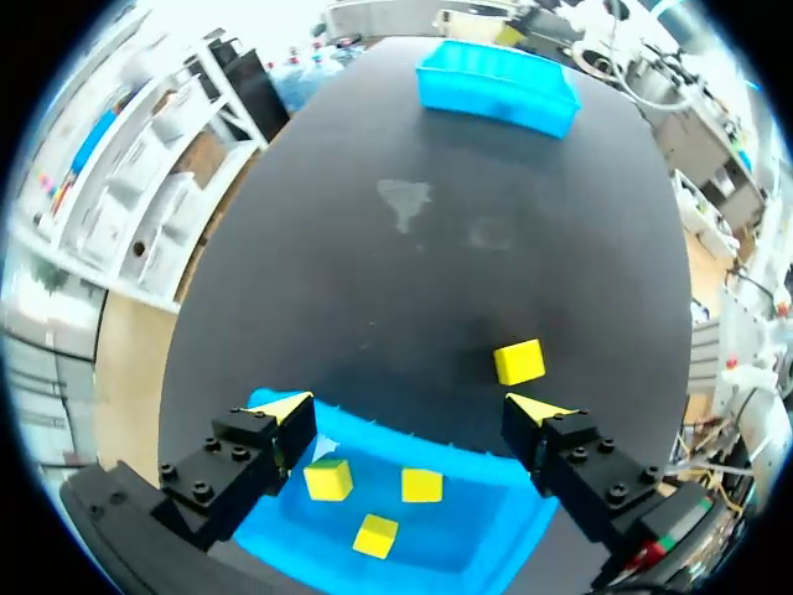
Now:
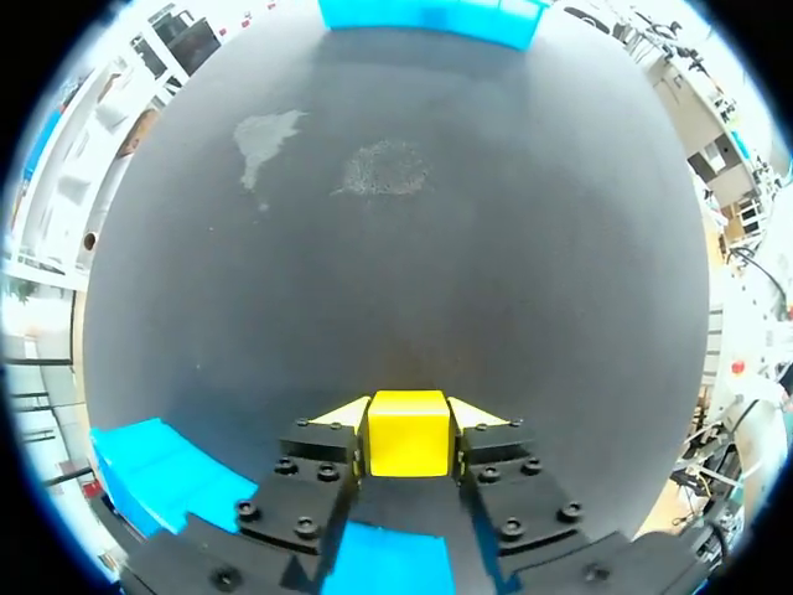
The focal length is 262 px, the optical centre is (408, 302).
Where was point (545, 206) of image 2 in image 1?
[574, 254]
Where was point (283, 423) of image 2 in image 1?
[435, 376]
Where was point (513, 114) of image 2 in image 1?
[555, 195]
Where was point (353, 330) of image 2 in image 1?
[482, 319]
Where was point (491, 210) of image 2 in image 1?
[546, 257]
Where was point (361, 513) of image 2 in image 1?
[477, 439]
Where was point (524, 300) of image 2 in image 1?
[564, 305]
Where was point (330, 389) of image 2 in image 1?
[469, 352]
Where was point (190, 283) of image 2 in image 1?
[359, 289]
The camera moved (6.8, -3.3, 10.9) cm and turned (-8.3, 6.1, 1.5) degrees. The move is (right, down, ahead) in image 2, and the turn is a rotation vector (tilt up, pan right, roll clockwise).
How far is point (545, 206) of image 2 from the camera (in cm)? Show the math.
In image 1: (574, 254)
Lens distortion: too large to triangulate
Estimated depth: about 13.0 cm
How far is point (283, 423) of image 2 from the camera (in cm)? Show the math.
In image 1: (435, 376)
Lens distortion: too large to triangulate
Estimated depth: about 11.7 cm
